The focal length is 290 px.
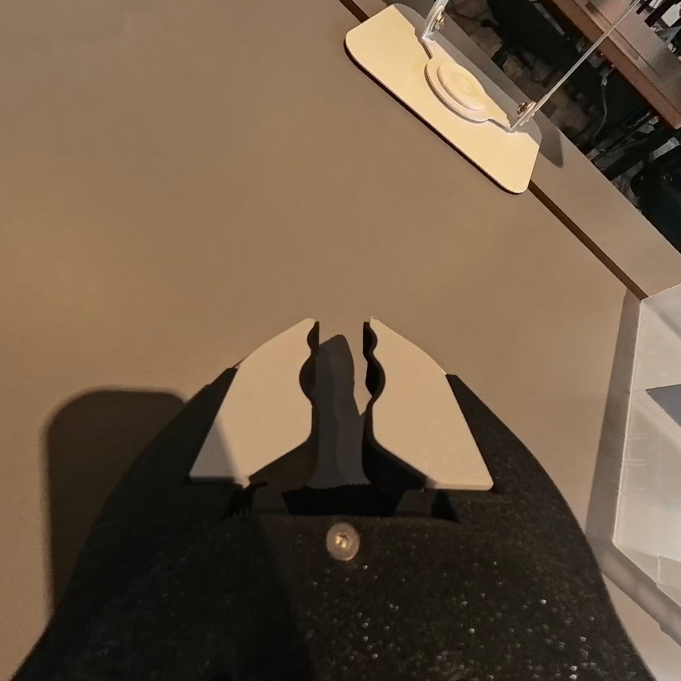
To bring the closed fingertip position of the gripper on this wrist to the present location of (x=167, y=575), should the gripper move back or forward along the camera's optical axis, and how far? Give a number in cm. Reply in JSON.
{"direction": "back", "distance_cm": 9.9}

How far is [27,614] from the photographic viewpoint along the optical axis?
93 mm

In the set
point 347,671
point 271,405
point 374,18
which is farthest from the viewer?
point 374,18

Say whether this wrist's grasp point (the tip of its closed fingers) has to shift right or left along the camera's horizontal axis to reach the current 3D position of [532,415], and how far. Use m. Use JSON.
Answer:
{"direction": "right", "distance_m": 0.136}

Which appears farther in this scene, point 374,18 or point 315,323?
point 374,18

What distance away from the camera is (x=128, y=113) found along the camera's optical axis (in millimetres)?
162

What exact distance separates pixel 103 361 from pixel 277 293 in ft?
0.276

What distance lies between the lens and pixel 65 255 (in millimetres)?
129

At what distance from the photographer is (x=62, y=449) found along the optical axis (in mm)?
109

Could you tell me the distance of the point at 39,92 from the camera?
5.82 inches

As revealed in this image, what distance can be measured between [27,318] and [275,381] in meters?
0.113

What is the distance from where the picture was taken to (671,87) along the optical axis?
1.042 metres

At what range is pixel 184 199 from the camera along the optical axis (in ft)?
0.521

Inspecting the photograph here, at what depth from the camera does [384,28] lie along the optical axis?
291 millimetres

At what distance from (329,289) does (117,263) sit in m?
0.107

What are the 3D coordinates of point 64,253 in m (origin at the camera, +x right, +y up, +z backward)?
(-0.125, 0.039, -0.129)

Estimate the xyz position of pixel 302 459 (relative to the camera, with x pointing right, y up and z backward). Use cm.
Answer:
(-0.9, -2.9, -7.1)

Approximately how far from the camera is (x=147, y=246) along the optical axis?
0.144m

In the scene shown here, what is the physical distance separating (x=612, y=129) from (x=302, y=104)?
177.8cm

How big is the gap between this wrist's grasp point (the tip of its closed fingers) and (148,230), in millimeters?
110

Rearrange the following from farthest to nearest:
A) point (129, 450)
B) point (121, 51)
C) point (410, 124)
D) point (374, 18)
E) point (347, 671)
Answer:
point (374, 18) → point (410, 124) → point (121, 51) → point (129, 450) → point (347, 671)

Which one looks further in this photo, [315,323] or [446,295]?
[446,295]

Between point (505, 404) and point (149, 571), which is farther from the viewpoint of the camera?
point (505, 404)

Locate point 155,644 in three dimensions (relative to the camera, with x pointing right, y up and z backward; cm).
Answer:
(-2.5, -4.1, -3.9)

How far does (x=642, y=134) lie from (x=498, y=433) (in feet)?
6.907

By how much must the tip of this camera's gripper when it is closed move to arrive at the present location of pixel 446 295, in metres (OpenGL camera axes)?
(0.077, 0.025, -0.065)

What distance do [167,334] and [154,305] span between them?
0.052 ft
